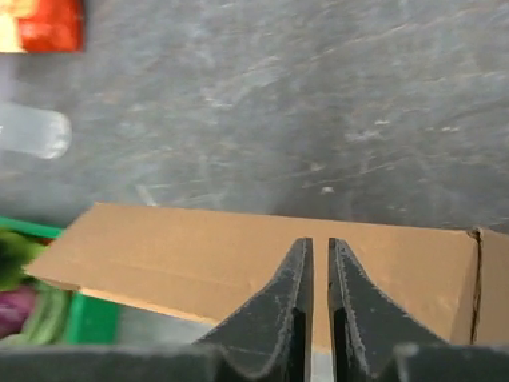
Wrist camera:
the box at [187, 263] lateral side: Left
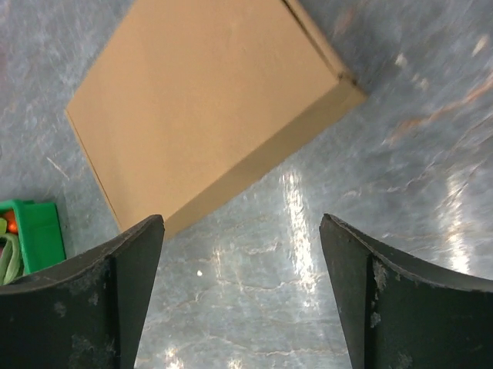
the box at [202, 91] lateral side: Left
